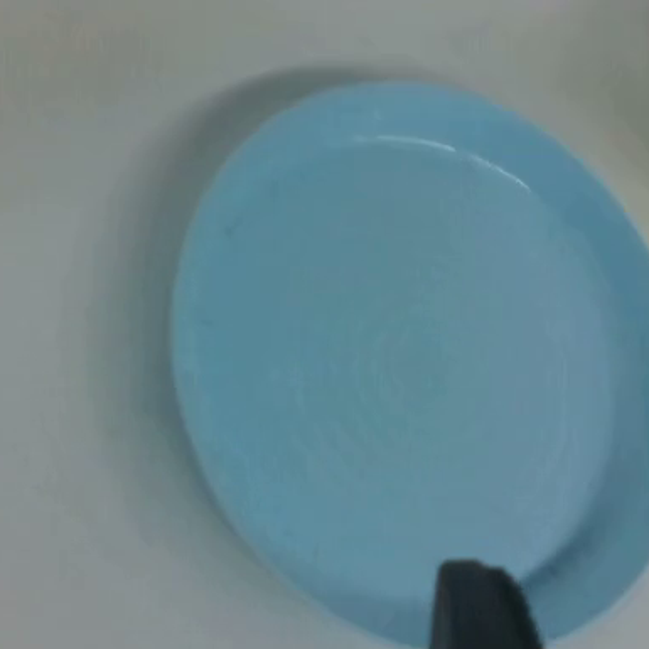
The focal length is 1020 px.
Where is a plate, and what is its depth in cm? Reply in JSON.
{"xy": [422, 343], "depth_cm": 33.8}
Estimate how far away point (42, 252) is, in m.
0.31
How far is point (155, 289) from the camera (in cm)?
31.7
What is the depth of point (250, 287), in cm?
32.0
